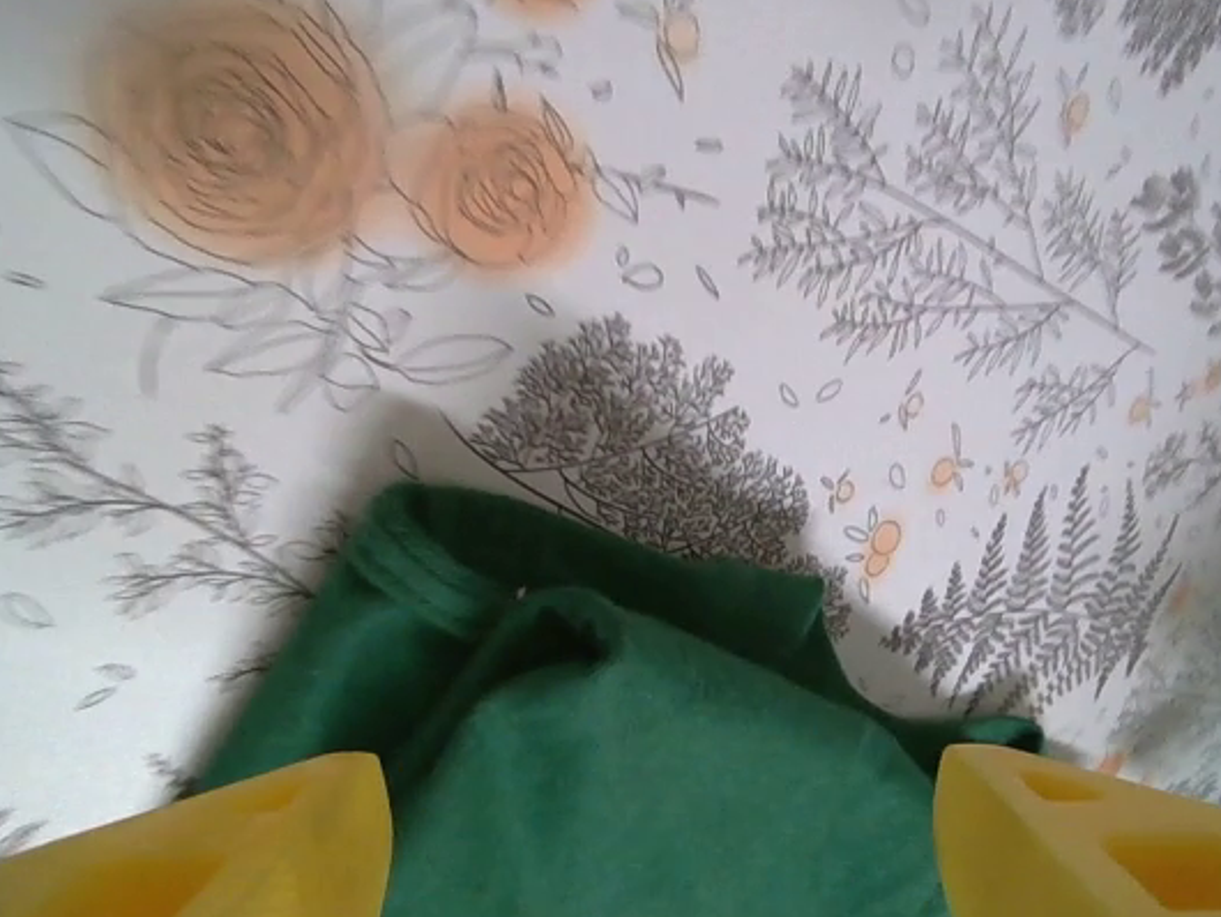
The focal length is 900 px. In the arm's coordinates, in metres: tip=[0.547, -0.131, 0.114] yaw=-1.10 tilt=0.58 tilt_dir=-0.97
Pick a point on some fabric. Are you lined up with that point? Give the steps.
Fabric: at (655, 809)
Where the gripper would land: (419, 527)
Offset right in the picture ~ 0.035 m
Offset up in the picture ~ -0.066 m
Picture right, in the arm's axes = (cos(yaw), sin(yaw)) = (cos(-1.10), sin(-1.10)) = (0.454, -0.891)
Picture up, in the arm's axes = (-sin(yaw), cos(yaw)) = (0.891, 0.454)
Move = offset right * picture right + offset up * picture up = 0.035 * (0.454, -0.891) + (-0.066) * (0.891, 0.454) = (-0.043, -0.061) m
Target = tip + move = (0.547, -0.131) + (-0.043, -0.061) = (0.504, -0.192) m
Length of the move = sqrt((-0.043)**2 + (-0.061)**2) = 0.075 m
Lined up (within 0.02 m)? 0.075 >= 0.02, so no
